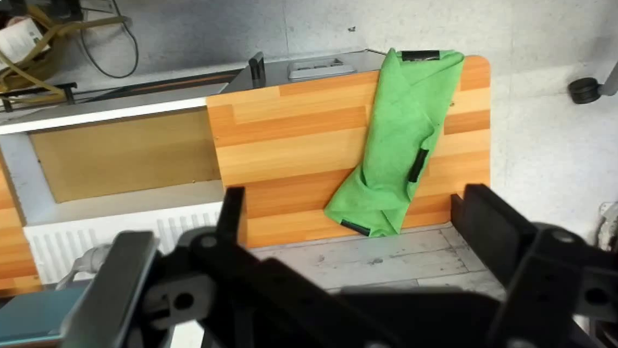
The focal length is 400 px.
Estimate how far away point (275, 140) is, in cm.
59.6
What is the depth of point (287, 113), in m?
0.583
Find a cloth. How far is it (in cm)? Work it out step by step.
Position in the image: (417, 83)
Edge pixels: (358, 230), (426, 60)
Span in pixels = sqrt((426 - 358)^2 + (230 - 60)^2) = 183 px
Actual span: about 27.3 cm
Distance = focal length * actual span / span in pixels = 400 * 27.3 / 183 = 59.7 cm
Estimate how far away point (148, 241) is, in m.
0.111
